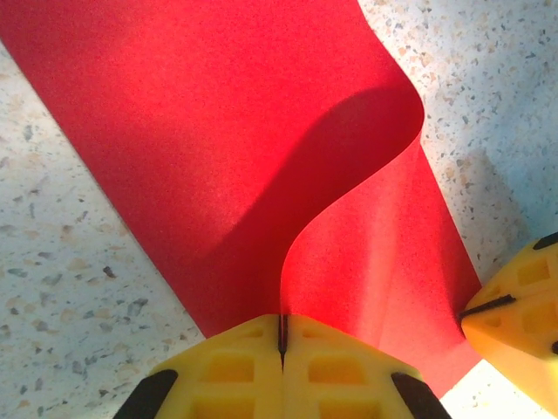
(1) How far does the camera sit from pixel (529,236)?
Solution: 5.5 in
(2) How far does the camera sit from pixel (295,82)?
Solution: 4.0 in
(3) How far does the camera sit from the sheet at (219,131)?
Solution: 3.7 in
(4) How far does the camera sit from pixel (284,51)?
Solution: 3.9 in
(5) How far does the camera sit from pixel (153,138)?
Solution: 3.5 in
